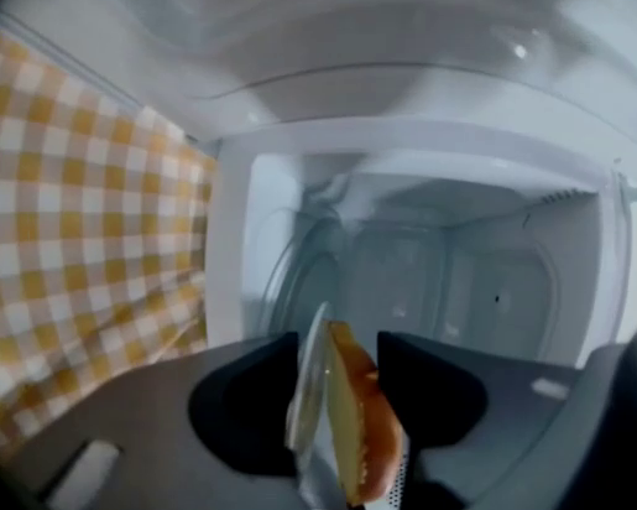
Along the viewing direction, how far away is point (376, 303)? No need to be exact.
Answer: 30 centimetres
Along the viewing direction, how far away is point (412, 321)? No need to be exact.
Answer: 29 centimetres
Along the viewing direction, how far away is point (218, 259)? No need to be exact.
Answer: 9 centimetres
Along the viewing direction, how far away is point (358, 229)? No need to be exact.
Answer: 30 centimetres
